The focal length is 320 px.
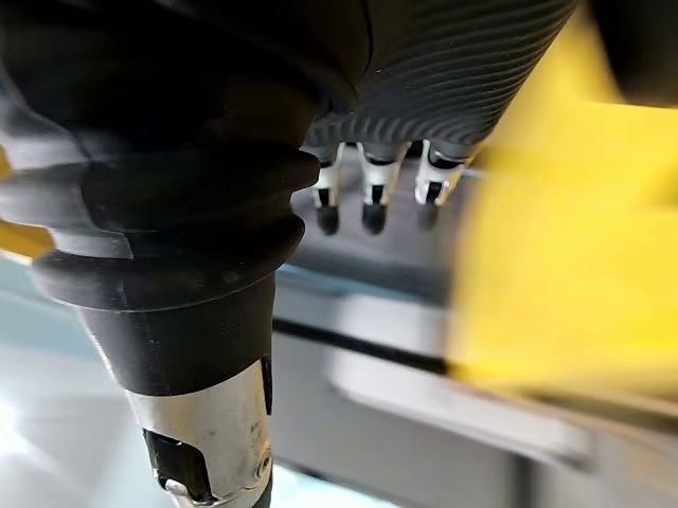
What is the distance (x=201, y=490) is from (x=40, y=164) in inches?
3.24

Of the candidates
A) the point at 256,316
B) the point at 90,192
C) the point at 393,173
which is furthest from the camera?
the point at 393,173

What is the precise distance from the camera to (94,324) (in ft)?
0.203

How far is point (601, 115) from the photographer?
0.642ft

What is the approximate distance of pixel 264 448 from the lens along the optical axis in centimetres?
9.0

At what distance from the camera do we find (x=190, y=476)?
8.0 cm

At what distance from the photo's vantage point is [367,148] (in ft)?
0.385

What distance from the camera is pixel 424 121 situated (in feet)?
0.284

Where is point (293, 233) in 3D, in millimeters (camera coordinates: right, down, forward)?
(-8, -7, 69)

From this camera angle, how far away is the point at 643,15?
14.9cm

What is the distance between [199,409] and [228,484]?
0.027 m

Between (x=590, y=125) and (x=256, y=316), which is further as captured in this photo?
(x=590, y=125)

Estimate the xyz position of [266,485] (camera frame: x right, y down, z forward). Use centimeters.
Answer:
(-2.2, 7.2, 10.4)

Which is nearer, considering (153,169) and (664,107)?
(153,169)

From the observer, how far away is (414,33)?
56 millimetres

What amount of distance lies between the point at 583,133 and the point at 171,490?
0.280 meters

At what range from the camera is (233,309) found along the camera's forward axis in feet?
0.216

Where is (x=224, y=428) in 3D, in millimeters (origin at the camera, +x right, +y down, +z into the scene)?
(-27, 40, 78)

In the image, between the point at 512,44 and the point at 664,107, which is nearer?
the point at 512,44

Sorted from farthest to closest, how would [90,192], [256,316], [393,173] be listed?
[393,173] > [256,316] > [90,192]

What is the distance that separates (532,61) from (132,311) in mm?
97
